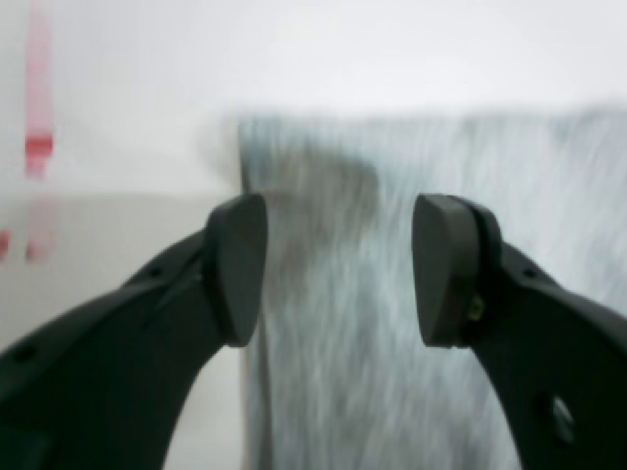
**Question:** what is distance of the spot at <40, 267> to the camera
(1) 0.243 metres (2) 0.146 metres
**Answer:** (2)

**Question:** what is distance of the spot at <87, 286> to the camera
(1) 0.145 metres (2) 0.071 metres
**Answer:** (1)

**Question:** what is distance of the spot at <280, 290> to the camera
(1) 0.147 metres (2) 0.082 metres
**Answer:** (1)

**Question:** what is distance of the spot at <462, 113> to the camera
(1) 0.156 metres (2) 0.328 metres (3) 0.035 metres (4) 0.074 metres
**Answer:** (1)

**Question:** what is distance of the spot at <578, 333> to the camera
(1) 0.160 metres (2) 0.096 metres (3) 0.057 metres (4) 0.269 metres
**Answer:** (3)

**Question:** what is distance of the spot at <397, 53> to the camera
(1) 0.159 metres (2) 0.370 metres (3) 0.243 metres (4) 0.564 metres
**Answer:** (1)

